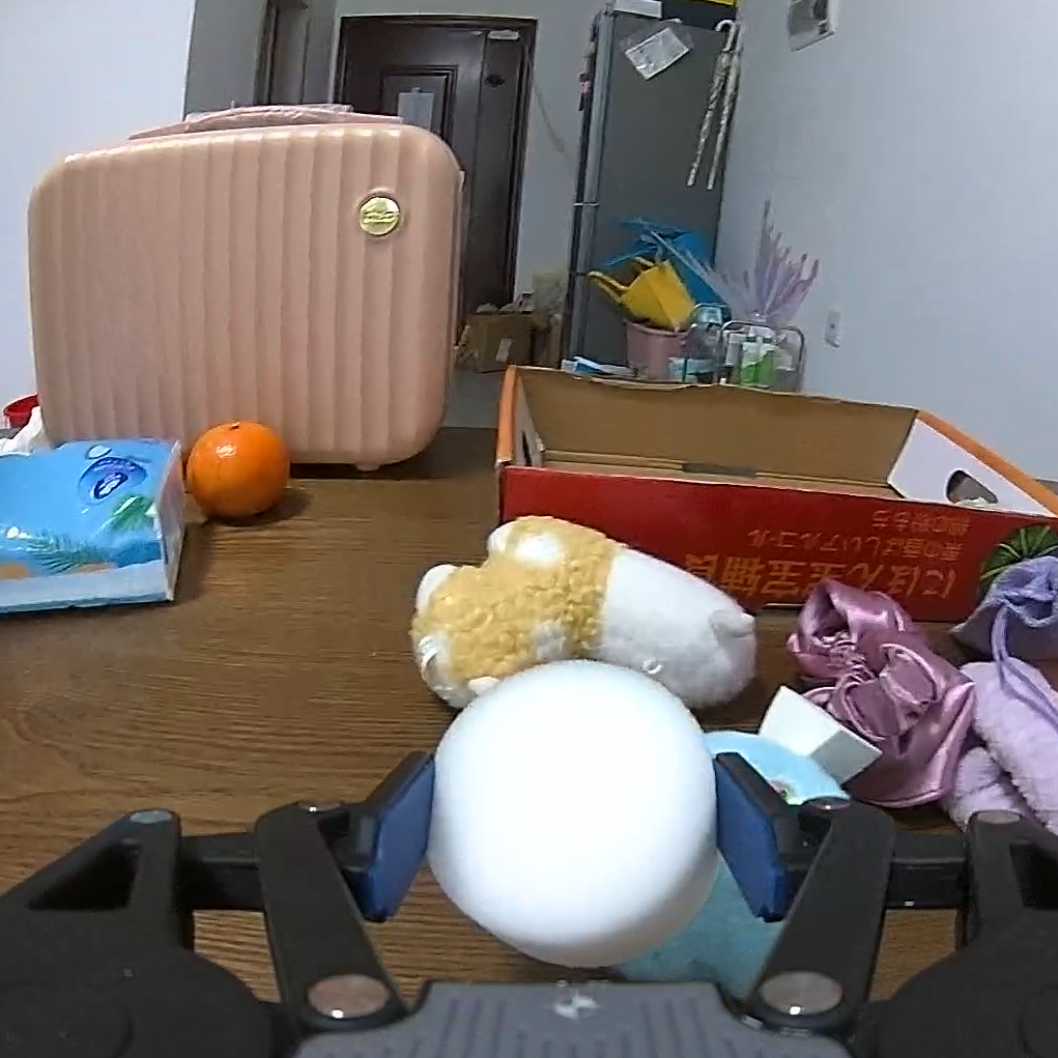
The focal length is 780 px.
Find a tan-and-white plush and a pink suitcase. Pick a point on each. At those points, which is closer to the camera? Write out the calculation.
Tan-and-white plush: pixel (556, 591), depth ≈ 29.4 cm
Pink suitcase: pixel (251, 263), depth ≈ 42.9 cm
Depths: 29.4 < 42.9
Closer: tan-and-white plush
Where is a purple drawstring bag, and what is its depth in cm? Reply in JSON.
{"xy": [850, 619], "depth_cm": 28.9}
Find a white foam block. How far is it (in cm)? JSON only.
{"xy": [798, 726], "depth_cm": 24.2}
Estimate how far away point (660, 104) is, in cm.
259.7
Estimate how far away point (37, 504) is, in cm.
31.1
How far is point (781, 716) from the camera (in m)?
0.251
